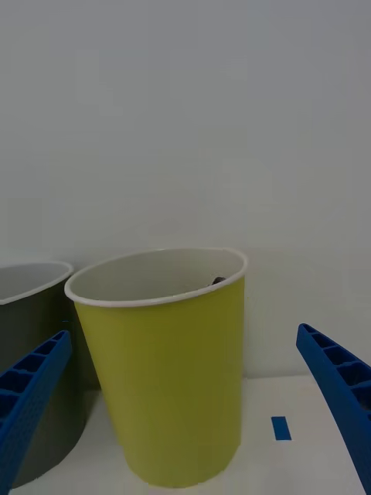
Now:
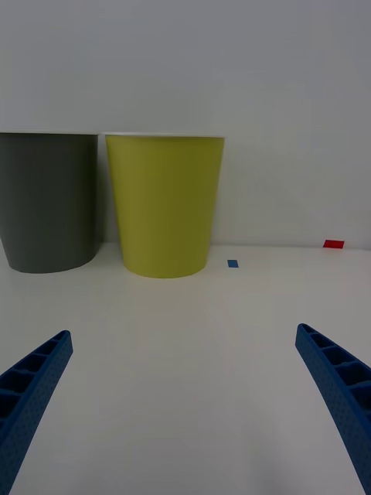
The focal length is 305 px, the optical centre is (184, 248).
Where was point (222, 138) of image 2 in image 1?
[242, 278]
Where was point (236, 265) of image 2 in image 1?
[286, 433]
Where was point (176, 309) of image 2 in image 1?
out of view
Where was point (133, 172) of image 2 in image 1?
[114, 352]
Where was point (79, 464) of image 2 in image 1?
out of view
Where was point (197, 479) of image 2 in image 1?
out of view
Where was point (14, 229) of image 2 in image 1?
out of view
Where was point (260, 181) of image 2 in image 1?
[300, 291]
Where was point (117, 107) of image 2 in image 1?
[100, 224]
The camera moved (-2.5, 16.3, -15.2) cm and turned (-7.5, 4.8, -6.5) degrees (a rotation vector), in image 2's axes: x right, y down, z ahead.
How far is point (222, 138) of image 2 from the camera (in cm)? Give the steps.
Same point in image 1: (242, 278)
Lens distortion: small
Without the rotation = (242, 278) rotated by (7.5, -4.8, 6.5) degrees = (214, 243)
Shift in y = 243 − 138 = 105 px
Pixels from centre = 243 − 248 = -5 px
Depth = (focal length × move down − pixels from centre × move ahead) / shift = (305 × 16.3 − (-5) × (-15.2)) / 105 = (4971.5 − 76) / 105 = 4895.5 / 105 = 46.6 cm
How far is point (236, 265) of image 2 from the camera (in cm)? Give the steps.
Same point in image 1: (286, 433)
Lens distortion: small
Without the rotation = (286, 433) rotated by (7.5, -4.8, 6.5) degrees = (235, 387)
Shift in y = 387 − 265 = 122 px
Pixels from centre = 387 − 248 = 139 px
Depth = (focal length × move down − pixels from centre × move ahead) / shift = (305 × 16.3 − 139 × (-15.2)) / 122 = (4971.5 − (-2112.8)) / 122 = 7084.3 / 122 = 58.1 cm
